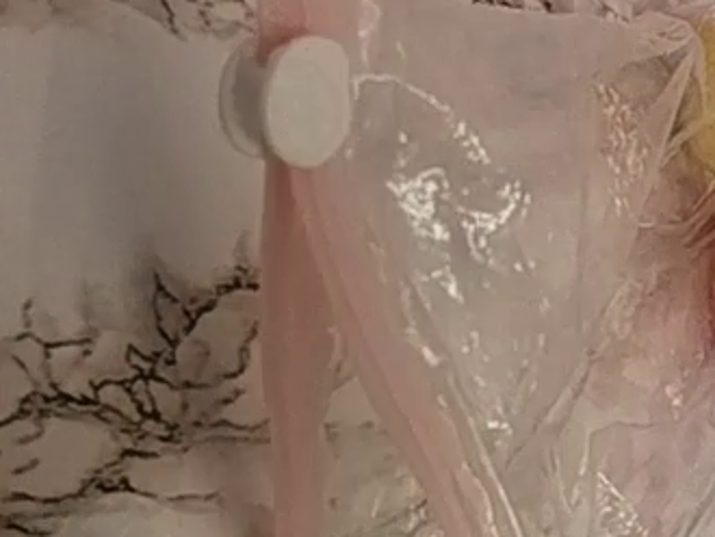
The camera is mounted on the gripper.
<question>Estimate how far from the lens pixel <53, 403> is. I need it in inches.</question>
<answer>It's about 4.3 in away.</answer>
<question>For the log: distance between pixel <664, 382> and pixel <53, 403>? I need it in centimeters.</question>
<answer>Around 25.9 cm.</answer>
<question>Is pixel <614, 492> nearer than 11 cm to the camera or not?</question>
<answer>No</answer>
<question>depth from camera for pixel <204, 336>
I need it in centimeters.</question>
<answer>I'd say 13.1 cm.</answer>
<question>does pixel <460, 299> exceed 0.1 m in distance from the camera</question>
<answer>Yes</answer>
